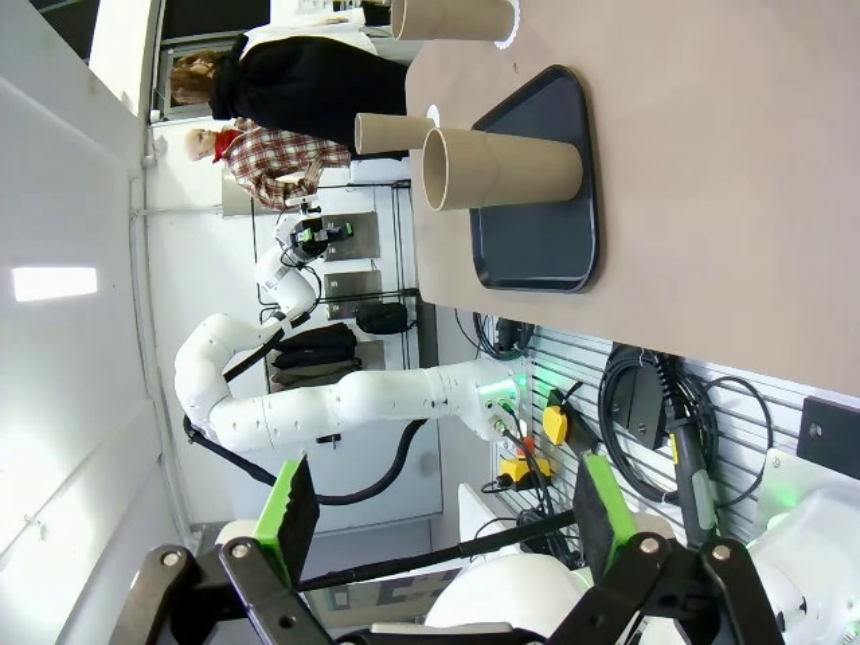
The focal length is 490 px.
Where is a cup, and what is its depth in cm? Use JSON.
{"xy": [473, 168], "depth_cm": 44.2}
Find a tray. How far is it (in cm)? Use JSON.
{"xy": [530, 247], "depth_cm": 63.0}
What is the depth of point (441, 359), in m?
4.27
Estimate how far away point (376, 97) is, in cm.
177.6
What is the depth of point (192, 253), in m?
4.03
